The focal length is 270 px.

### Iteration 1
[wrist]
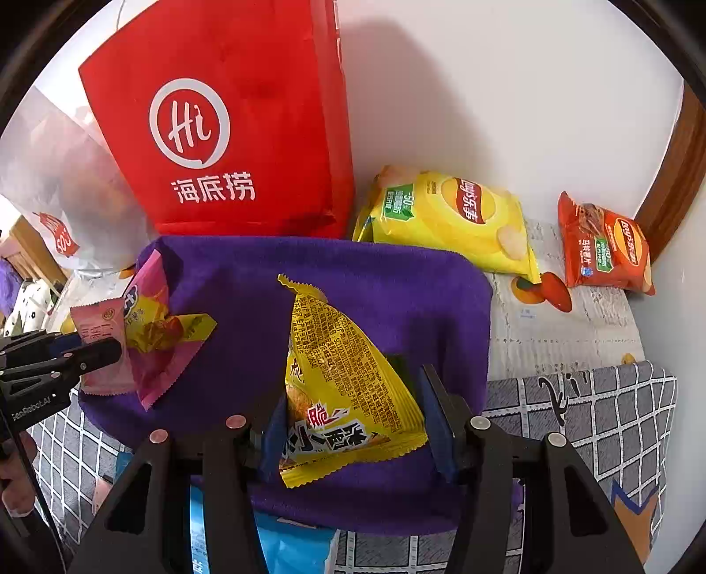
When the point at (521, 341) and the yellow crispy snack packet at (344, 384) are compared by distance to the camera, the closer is the yellow crispy snack packet at (344, 384).
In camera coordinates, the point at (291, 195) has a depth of 19.9 cm.
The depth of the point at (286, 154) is 16.9 cm.

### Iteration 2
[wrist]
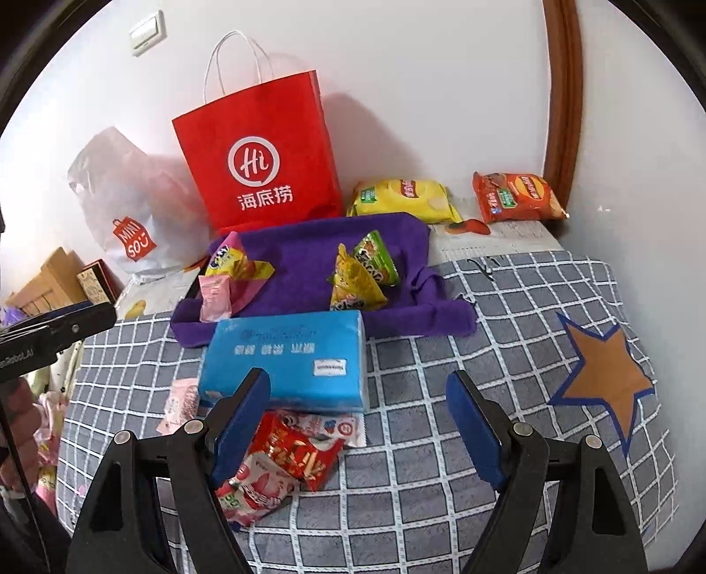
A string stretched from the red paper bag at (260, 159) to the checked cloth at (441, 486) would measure 45.4 cm.
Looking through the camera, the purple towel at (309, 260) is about 40.2 cm away.

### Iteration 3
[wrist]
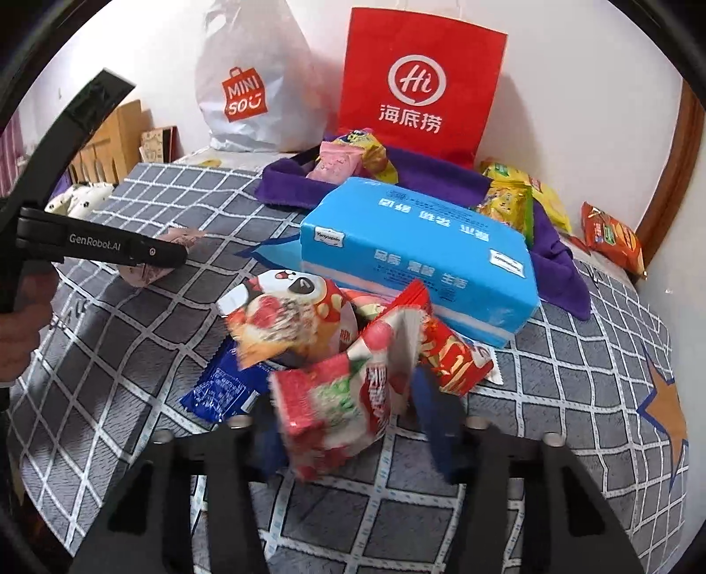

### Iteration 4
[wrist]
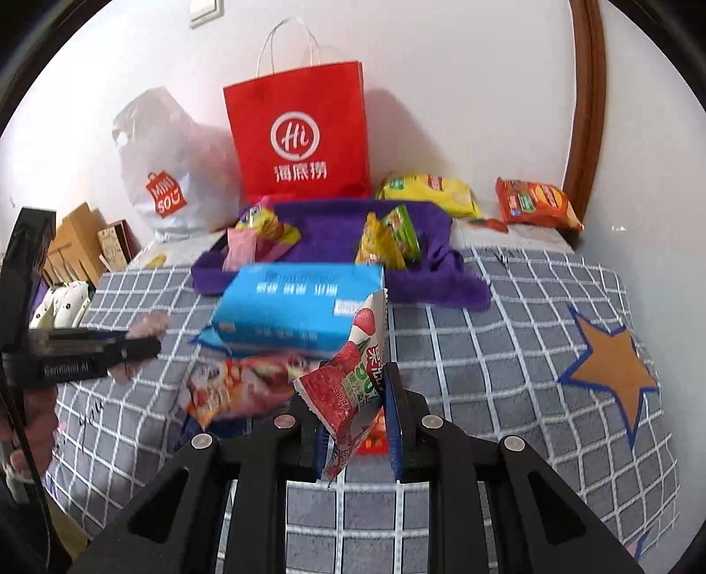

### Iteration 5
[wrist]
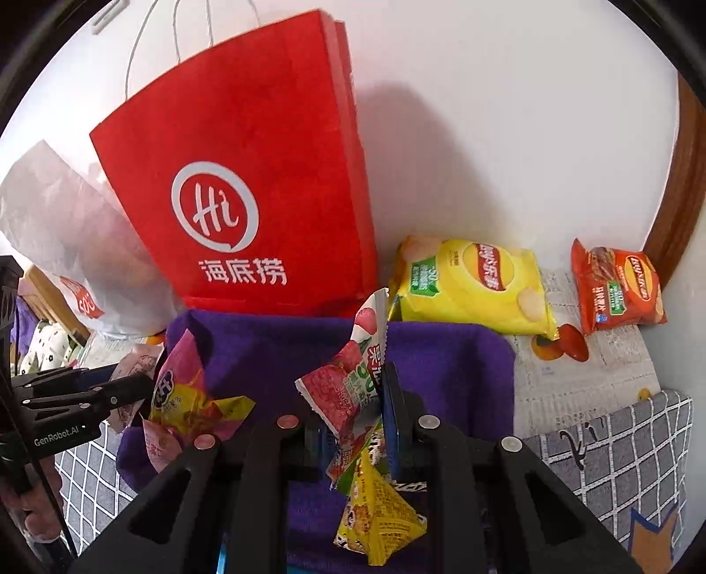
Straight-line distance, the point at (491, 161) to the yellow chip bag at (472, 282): 13.5 cm.
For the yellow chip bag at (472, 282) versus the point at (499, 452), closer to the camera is the point at (499, 452).
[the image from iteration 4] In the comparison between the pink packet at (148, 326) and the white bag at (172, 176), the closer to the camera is the pink packet.
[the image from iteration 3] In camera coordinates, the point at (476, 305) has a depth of 15.5 cm.
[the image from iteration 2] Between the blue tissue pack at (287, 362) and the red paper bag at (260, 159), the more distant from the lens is the red paper bag.
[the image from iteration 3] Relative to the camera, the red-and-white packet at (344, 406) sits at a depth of 9.0 cm.
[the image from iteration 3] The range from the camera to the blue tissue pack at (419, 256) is 15.0 cm.
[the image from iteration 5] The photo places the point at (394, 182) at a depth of 27.4 cm.
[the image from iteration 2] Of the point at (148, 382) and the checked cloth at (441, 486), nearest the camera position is the checked cloth at (441, 486).
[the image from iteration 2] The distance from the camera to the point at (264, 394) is 10.1 cm.
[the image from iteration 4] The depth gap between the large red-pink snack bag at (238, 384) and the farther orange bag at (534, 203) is 23.3 cm.
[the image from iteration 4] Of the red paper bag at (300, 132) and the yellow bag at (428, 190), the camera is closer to the red paper bag.
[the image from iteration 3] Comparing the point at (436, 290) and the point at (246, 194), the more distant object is the point at (246, 194).
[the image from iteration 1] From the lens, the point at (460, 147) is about 25.6 cm away.
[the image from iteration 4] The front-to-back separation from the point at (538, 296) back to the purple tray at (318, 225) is 14.5 cm.
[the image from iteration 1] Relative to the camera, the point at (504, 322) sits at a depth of 22.0 cm.
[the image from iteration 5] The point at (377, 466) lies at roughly 15.1 cm from the camera.
